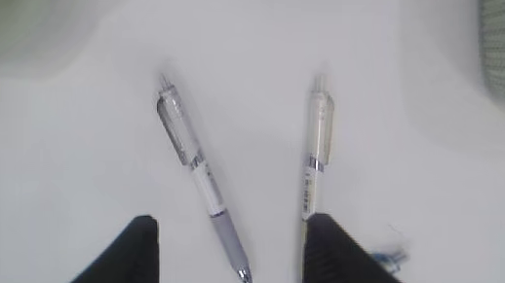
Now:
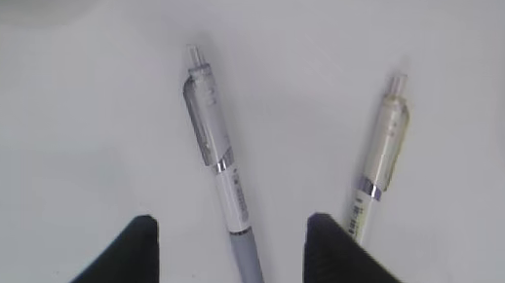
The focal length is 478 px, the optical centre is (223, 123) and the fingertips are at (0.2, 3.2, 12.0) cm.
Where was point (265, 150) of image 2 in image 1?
[228, 146]
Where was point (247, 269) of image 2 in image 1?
[229, 244]
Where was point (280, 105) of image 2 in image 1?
[234, 110]
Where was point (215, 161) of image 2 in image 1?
[190, 160]
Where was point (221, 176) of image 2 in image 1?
[196, 171]
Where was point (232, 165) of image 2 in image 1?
[204, 161]
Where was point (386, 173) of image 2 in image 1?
[324, 149]
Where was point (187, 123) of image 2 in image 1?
[163, 133]
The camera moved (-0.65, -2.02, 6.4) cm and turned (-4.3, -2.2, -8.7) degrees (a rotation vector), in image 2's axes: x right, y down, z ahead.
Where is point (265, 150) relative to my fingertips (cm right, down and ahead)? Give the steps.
Match in image 1: (228, 146)
Lens distortion: small
Corrected for the turn = (228, 146) rotated by (4.3, 2.2, 8.7) degrees = (245, 112)
Disparity in y = 112 - 150 = -38 px
Pixels from centre = 112 - 123 = -11 px
Depth = (focal length * move down - pixels from centre * move ahead) / disparity = (478 * (-2.02) - (-11) * 6.4) / (-38) = (-965.56 - (-70.4)) / (-38) = -895.16 / (-38) = 23.6 cm
Right of the camera = (x - centre x) * depth / focal length = (265 - 223) * 23.6 / 478 = 2.1 cm
Down from the camera = (y - centre y) * depth / focal length = (150 - 123) * 23.6 / 478 = 1.3 cm
From the fingertips = (right, down, depth) - fingertips = (2.1, 1.3, 23.6) - (0.2, 3.2, 12.0) = (1.9, -1.9, 11.6) cm
Would closing now pinch that exact spot? no
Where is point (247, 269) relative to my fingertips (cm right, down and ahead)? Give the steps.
Match in image 1: (229, 244)
Lens distortion: small
Corrected for the turn = (229, 244) rotated by (4.3, 2.2, 8.7) degrees = (232, 208)
Disparity in y = 208 - 269 = -61 px
Pixels from centre = 208 - 123 = 85 px
Depth = (focal length * move down - pixels from centre * move ahead) / disparity = (478 * (-2.02) - 85 * 6.4) / (-61) = (-965.56 - 544) / (-61) = -1509.56 / (-61) = 24.7 cm
Right of the camera = (x - centre x) * depth / focal length = (247 - 223) * 24.7 / 478 = 1.2 cm
Down from the camera = (y - centre y) * depth / focal length = (269 - 123) * 24.7 / 478 = 7.5 cm
From the fingertips = (right, down, depth) - fingertips = (1.2, 7.5, 24.7) - (0.2, 3.2, 12.0) = (1.0, 4.3, 12.7) cm
Would closing now pinch that exact spot? no
